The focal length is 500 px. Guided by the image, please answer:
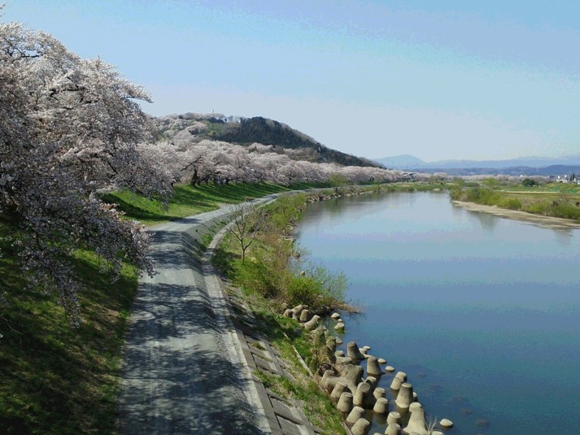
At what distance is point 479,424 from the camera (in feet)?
52.4

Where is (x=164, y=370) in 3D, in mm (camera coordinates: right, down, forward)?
(-3289, 3996, 13088)

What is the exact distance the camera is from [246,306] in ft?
72.7

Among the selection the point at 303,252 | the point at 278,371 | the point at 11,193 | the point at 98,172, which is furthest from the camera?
the point at 303,252

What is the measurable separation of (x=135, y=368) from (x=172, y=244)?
53.5ft

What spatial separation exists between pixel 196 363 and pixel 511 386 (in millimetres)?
12073

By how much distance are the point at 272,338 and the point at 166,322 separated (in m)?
4.59

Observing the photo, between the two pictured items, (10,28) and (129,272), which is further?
(129,272)

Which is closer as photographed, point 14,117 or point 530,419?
point 14,117

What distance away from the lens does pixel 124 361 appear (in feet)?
43.8

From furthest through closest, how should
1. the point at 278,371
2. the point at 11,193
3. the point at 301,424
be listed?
1. the point at 278,371
2. the point at 301,424
3. the point at 11,193

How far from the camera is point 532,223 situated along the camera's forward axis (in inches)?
2709

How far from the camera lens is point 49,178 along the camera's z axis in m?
9.04

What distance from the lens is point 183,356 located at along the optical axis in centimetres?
1398

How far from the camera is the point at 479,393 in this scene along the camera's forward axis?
711 inches

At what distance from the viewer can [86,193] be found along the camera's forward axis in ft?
48.7

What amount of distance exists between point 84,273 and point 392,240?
3972 centimetres

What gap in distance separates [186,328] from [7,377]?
6.40 meters

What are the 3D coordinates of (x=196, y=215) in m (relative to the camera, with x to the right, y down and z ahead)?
(-8.43, -0.16, 44.57)

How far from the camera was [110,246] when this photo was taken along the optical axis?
11317 millimetres

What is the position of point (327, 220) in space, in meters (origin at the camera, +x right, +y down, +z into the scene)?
(5.07, 0.42, 68.43)

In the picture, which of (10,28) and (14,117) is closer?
(14,117)

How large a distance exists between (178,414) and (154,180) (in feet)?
33.0
